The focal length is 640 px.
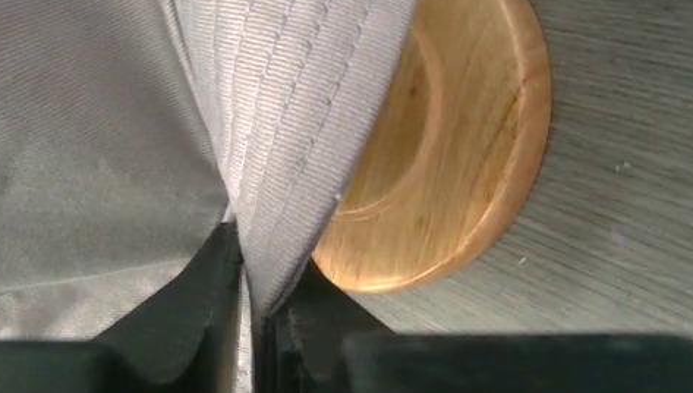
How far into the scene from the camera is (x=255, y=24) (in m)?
0.115

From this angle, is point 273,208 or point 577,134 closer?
point 273,208

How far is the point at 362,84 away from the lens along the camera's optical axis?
0.367 ft

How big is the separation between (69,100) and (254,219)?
5.7 cm

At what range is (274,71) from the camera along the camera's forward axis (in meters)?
0.114

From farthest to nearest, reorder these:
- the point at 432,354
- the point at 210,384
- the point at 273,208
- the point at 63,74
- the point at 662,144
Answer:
1. the point at 662,144
2. the point at 63,74
3. the point at 273,208
4. the point at 210,384
5. the point at 432,354

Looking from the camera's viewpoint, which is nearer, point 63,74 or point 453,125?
point 63,74

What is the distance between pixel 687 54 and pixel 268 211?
15.6cm

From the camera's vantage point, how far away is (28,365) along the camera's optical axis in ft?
0.107

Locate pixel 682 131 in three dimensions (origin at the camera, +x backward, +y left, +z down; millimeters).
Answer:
(-207, -102, -20)

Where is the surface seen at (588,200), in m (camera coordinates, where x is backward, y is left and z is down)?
(-0.226, -0.081, 0.001)

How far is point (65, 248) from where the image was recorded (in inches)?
5.98

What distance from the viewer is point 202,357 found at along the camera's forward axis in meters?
0.079

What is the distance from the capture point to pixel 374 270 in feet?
0.849

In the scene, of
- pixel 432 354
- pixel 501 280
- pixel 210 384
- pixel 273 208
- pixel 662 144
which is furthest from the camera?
pixel 501 280

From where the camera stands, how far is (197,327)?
0.278 feet

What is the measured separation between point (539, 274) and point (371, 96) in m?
0.148

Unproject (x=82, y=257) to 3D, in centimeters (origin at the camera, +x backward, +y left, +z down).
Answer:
(-15.6, 6.8, 1.6)

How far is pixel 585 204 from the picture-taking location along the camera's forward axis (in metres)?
0.226

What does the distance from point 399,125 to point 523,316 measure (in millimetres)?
83

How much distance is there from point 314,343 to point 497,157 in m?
0.157

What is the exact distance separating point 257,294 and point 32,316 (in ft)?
0.267

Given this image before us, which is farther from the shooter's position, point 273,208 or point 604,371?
point 273,208
